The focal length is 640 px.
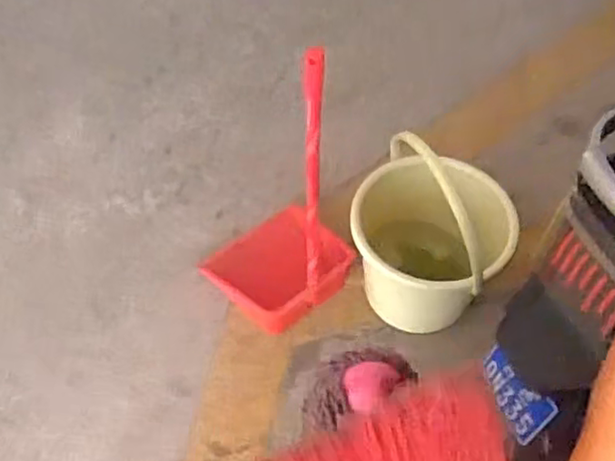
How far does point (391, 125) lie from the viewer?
5.635 feet

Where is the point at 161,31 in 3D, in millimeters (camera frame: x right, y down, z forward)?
(-442, -603, 1936)

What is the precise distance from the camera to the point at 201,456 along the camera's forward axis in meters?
1.195

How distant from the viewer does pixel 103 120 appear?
1604 millimetres

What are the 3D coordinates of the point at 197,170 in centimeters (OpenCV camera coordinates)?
(-26.5, -14.6, 154.3)

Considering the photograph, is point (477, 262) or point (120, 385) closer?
point (477, 262)

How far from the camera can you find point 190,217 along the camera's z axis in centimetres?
151.6

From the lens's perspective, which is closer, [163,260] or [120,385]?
[120,385]

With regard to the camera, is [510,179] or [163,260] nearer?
[163,260]

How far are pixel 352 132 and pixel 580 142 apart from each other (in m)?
0.647

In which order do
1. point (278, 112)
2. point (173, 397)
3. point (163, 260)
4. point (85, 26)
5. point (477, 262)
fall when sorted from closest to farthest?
point (477, 262), point (173, 397), point (163, 260), point (278, 112), point (85, 26)

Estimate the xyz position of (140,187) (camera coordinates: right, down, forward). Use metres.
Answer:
(-0.398, -0.103, 1.523)

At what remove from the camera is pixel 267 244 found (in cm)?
143.6

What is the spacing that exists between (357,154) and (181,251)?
0.533m

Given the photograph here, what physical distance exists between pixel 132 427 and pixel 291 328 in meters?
0.375

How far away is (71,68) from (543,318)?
1.708 m

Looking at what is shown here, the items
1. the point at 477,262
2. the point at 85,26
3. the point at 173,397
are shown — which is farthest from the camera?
the point at 85,26

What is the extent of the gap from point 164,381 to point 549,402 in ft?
2.562

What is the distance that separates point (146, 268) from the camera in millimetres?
1454

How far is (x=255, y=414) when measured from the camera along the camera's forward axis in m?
1.245

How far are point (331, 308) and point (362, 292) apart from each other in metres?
0.078

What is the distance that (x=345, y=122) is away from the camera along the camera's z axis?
1619 mm

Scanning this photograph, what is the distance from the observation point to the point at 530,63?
188.4 centimetres
